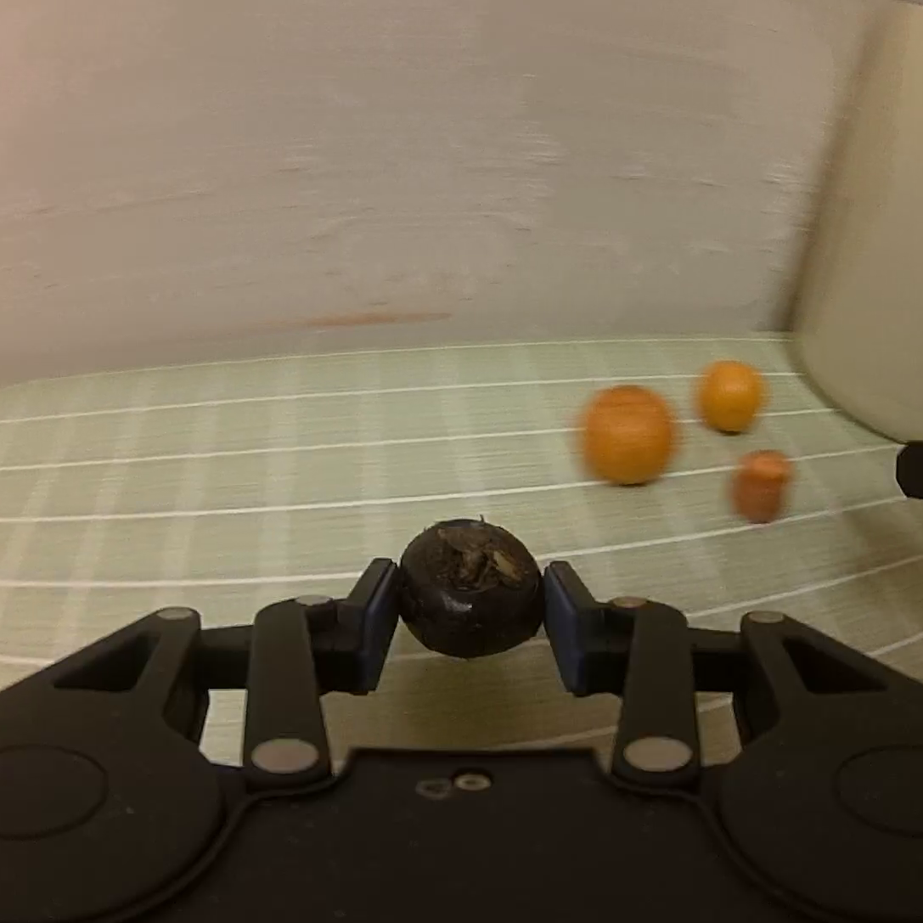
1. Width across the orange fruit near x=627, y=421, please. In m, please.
0.034 meters wide.
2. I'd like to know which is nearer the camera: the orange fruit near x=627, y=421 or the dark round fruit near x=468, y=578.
It's the dark round fruit.
